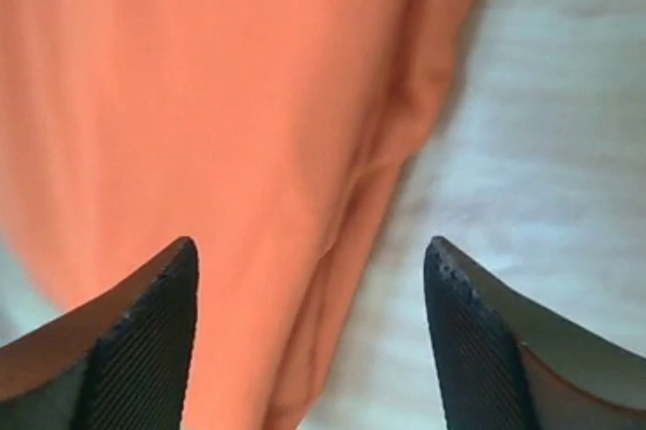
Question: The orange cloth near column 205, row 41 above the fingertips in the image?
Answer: yes

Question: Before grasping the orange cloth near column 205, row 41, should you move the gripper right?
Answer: no

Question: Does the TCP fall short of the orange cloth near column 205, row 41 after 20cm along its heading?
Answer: no

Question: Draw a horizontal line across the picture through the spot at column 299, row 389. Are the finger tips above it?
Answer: yes

